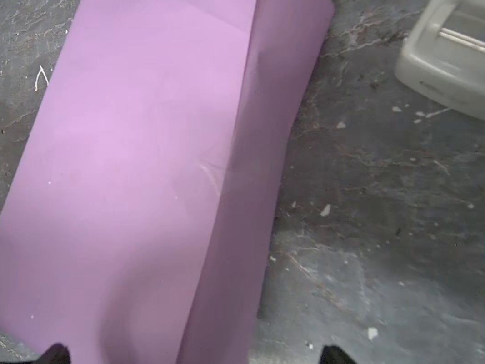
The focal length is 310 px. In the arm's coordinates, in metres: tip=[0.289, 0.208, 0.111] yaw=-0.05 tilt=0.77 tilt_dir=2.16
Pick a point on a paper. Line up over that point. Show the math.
Paper: at (138, 148)
Where the gripper would land: (278, 295)
Error right in the image: about -0.039 m
Error up in the image: about 0.070 m
Image right, in the arm's axes = (cos(yaw), sin(yaw)) = (cos(-0.05), sin(-0.05)) = (0.999, -0.050)
Image up, in the arm's axes = (-sin(yaw), cos(yaw)) = (0.050, 0.999)
Move = error right * image right + error up * image up = -0.039 * (0.999, -0.050) + 0.070 * (0.050, 0.999) = (-0.035, 0.072) m
Goal = tip + move = (0.289, 0.208) + (-0.035, 0.072) = (0.254, 0.280) m
Length of the move = sqrt((-0.035)^2 + 0.072^2) = 0.080 m
Lined up before moving (within 0.02 m)? 0.080 >= 0.02, so no
